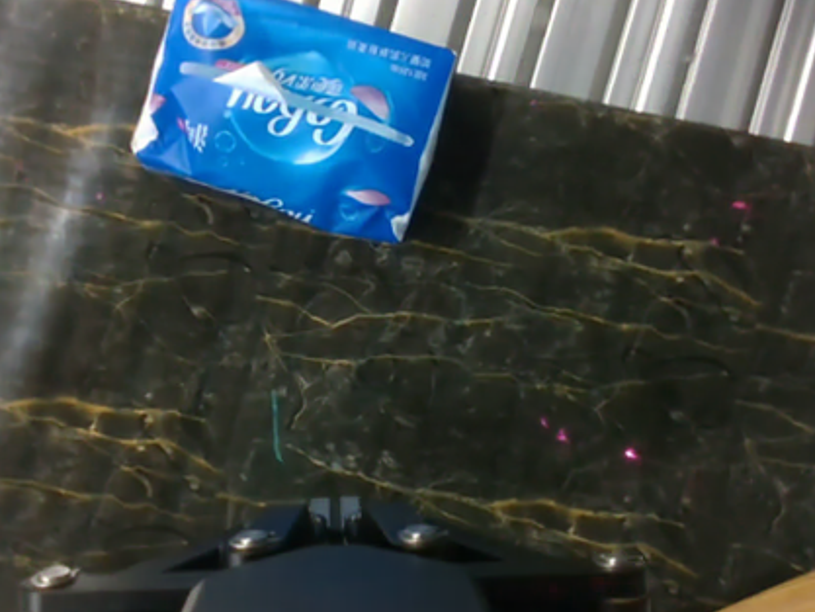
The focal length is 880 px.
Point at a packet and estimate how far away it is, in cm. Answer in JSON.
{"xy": [292, 112], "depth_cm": 41.0}
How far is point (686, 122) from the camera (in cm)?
46.6
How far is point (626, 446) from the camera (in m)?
0.465
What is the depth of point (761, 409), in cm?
46.5
